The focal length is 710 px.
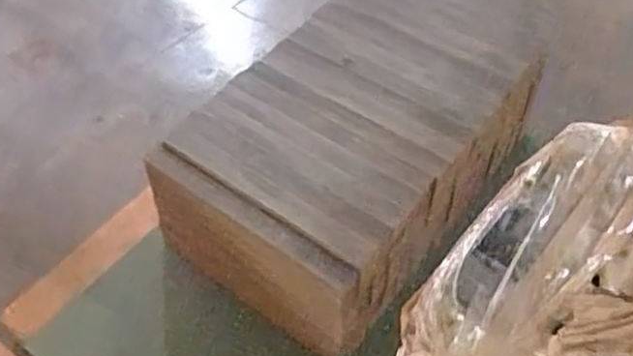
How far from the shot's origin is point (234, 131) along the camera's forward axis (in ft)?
4.943

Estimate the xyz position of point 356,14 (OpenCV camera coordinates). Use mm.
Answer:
(109, -445, 1920)

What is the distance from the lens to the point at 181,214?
152.5 centimetres

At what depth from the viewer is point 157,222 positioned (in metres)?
1.735

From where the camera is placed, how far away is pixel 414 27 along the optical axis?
1816mm

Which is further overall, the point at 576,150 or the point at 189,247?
the point at 189,247

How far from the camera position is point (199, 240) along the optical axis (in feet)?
5.124

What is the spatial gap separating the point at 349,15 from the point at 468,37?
332 millimetres

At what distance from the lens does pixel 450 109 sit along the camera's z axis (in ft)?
5.107

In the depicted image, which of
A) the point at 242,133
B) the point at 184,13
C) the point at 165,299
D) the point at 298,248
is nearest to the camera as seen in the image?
the point at 298,248

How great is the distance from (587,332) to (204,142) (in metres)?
1.195

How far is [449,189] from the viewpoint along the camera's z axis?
1391mm

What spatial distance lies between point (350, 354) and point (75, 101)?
4.525ft

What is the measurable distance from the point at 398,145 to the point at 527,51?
44.1cm

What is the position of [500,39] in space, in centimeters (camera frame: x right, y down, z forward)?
(45.4, -34.2, 175.6)

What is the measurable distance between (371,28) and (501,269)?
1508mm

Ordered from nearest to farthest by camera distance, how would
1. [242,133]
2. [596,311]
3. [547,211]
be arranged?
1. [596,311]
2. [547,211]
3. [242,133]

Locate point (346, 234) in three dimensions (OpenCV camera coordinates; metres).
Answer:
(0.055, 0.105, 1.341)

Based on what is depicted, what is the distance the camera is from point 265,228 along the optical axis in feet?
4.476

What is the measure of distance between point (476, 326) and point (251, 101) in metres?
1.235

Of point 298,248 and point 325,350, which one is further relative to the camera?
point 325,350

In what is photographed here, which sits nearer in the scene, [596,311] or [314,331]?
[596,311]

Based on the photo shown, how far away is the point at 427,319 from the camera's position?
0.400m
